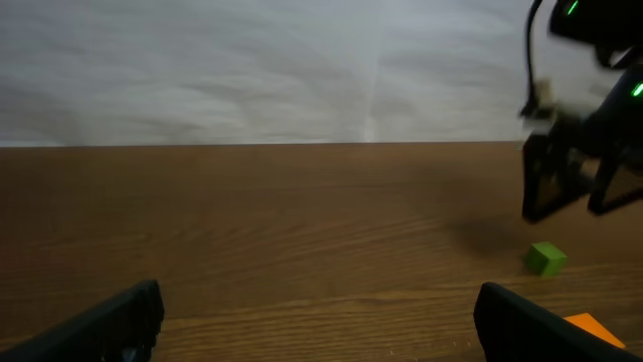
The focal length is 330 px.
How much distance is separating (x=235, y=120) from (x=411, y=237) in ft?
1.260

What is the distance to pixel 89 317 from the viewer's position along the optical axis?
0.241ft

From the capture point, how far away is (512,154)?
27.33 inches

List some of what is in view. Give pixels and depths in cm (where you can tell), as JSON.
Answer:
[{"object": "pale wall", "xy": [251, 69], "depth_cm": 57.3}, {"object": "green cube", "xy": [545, 258], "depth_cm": 36.5}, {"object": "orange cube", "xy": [595, 329]}]

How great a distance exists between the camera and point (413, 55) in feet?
2.015

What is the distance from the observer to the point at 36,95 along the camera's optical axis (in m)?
0.521

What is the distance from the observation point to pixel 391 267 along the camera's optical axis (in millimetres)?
366

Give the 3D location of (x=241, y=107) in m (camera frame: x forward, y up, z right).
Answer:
(0.602, 0.138, -0.134)

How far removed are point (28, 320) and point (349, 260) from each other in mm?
301

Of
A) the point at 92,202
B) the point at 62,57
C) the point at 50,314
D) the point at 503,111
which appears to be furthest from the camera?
the point at 503,111

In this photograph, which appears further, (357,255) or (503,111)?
(503,111)

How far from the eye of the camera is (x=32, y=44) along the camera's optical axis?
486 millimetres

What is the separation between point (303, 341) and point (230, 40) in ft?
1.559

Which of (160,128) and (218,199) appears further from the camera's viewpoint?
(160,128)

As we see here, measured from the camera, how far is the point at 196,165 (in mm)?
545

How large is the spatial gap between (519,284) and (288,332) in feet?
0.853

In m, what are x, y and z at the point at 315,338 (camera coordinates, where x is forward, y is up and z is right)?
(0.282, -0.136, 0.002)

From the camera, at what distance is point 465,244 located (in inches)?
16.20
